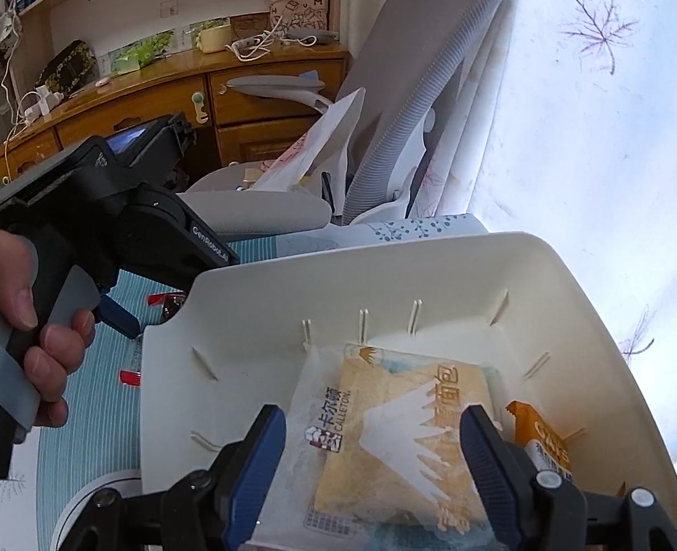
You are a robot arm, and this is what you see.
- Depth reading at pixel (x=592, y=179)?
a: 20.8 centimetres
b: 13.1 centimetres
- a: 20.8 centimetres
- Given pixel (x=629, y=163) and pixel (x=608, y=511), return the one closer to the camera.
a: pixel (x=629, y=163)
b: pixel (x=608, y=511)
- b: pixel (x=608, y=511)
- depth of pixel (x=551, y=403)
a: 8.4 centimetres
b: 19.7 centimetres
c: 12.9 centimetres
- b: 19.7 centimetres
